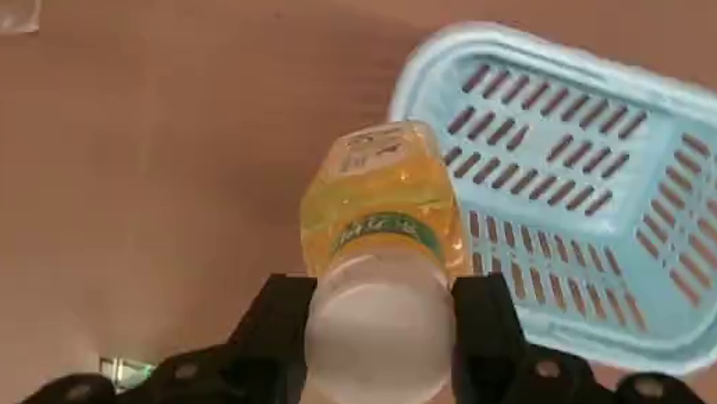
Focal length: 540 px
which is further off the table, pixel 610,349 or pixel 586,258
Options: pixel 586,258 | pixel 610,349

pixel 610,349

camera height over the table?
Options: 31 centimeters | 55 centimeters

55 centimeters

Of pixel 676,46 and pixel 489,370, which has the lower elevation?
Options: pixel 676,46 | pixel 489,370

pixel 676,46

